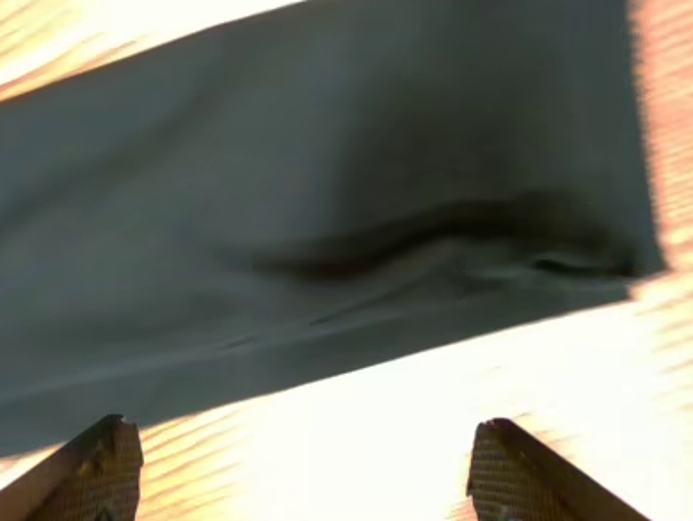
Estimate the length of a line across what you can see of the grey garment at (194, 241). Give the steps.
Actual size ≈ 16.3 cm
Endpoints: (144, 53), (236, 398)
Apparent size = √((236 - 144)² + (398 - 53)²) = 357 px
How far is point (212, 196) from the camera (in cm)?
24.2
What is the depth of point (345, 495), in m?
0.296
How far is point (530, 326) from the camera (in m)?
0.244
